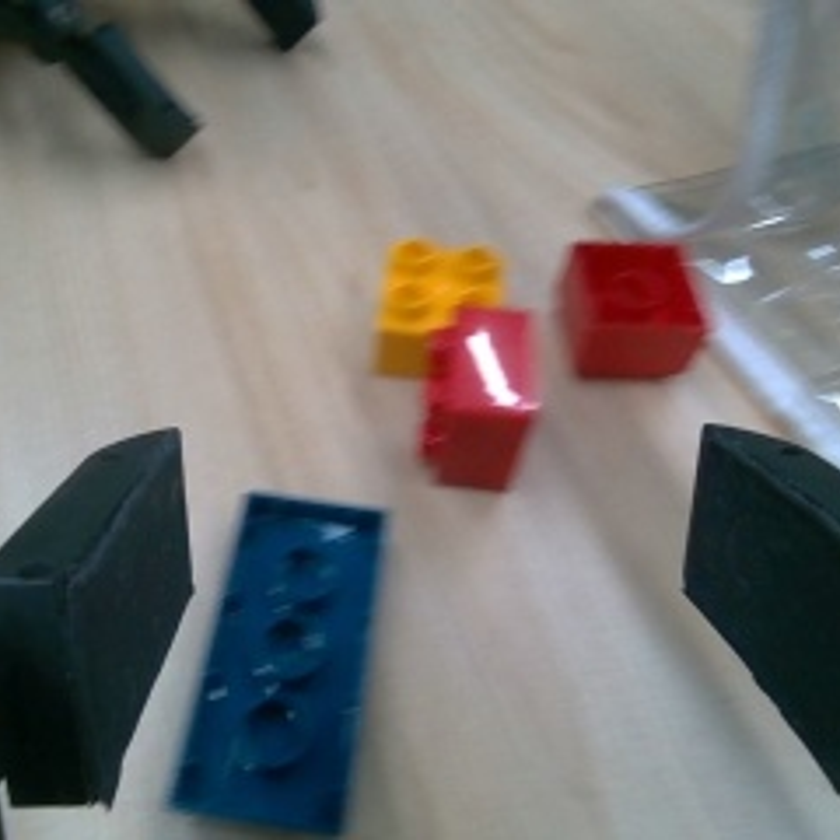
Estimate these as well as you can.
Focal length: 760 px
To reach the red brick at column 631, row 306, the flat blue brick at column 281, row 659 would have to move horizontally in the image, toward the right.
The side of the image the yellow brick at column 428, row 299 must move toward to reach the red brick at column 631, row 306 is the right.
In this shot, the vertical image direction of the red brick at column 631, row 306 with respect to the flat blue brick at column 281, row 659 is up.
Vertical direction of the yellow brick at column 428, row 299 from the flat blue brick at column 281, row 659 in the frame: up
